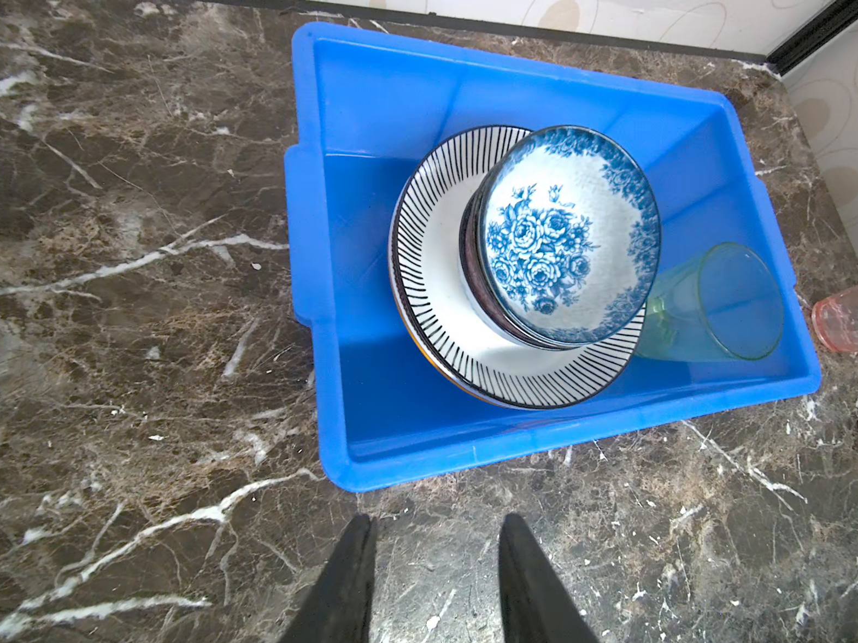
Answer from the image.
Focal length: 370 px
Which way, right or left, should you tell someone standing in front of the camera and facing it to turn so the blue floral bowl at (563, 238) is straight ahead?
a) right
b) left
b
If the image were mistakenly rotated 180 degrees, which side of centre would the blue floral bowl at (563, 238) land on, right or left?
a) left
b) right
a
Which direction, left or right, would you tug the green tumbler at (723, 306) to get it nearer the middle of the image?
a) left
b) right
a
